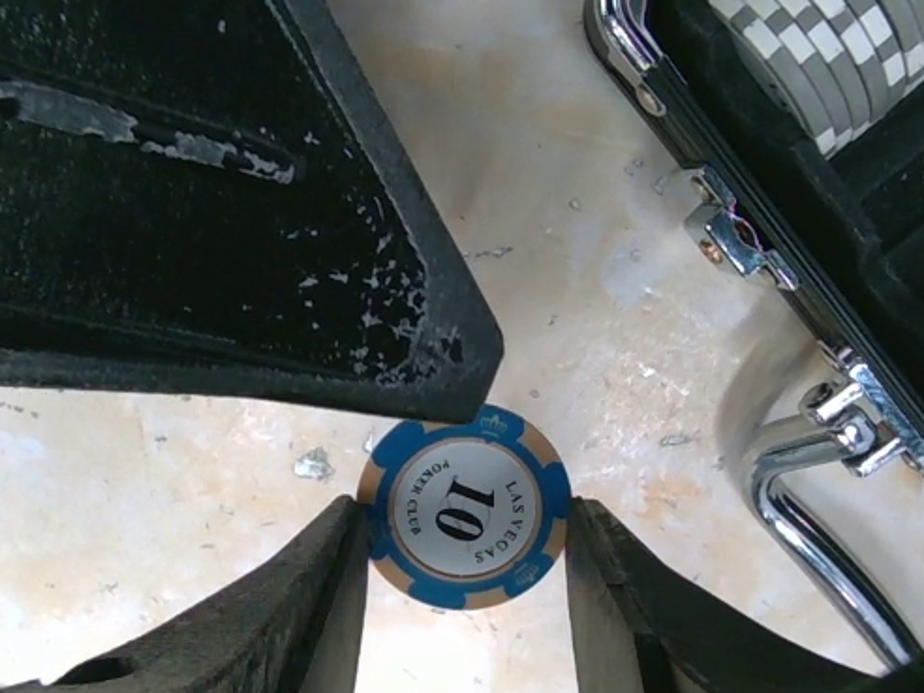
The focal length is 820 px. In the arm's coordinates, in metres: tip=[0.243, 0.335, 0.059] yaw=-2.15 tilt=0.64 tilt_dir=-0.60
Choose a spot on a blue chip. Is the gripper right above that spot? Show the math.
Blue chip: at (462, 489)
Going straight down, the gripper lands at: (473, 511)
Offset right in the picture: about -0.001 m
Offset up in the picture: about 0.004 m
Picture right, in the arm's axes = (cos(yaw), sin(yaw)) = (cos(-2.15), sin(-2.15)) = (-0.547, -0.837)
Picture up, in the arm's axes = (-sin(yaw), cos(yaw)) = (0.837, -0.547)
Move = offset right * picture right + offset up * picture up = -0.001 * (-0.547, -0.837) + 0.004 * (0.837, -0.547) = (0.004, -0.001) m
Target = tip + move = (0.243, 0.335) + (0.004, -0.001) = (0.247, 0.334) m
Length of the move = sqrt(0.004^2 + (-0.001)^2) = 0.004 m
Lined up (within 0.02 m)? 0.004 < 0.02, so yes
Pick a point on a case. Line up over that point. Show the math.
Case: at (917, 235)
Going straight down, the gripper lands at: (473, 511)
Offset right in the picture: about 0.093 m
Offset up in the picture: about 0.049 m
Picture right, in the arm's axes = (cos(yaw), sin(yaw)) = (cos(-2.15), sin(-2.15)) = (-0.547, -0.837)
Picture up, in the arm's axes = (-sin(yaw), cos(yaw)) = (0.837, -0.547)
Move = offset right * picture right + offset up * picture up = 0.093 * (-0.547, -0.837) + 0.049 * (0.837, -0.547) = (-0.010, -0.105) m
Target = tip + move = (0.243, 0.335) + (-0.010, -0.105) = (0.233, 0.230) m
Length of the move = sqrt((-0.010)^2 + (-0.105)^2) = 0.105 m
Lined up already (within 0.02 m)? 0.105 >= 0.02, so no
